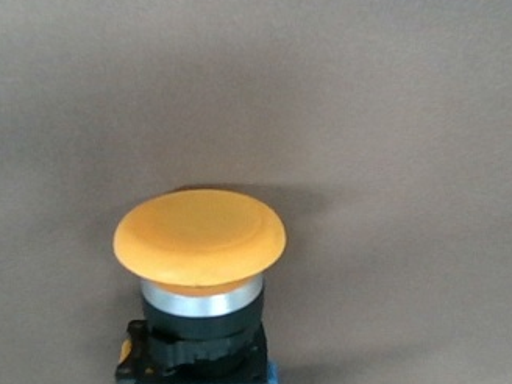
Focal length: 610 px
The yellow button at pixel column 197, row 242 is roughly 4 centimetres across.
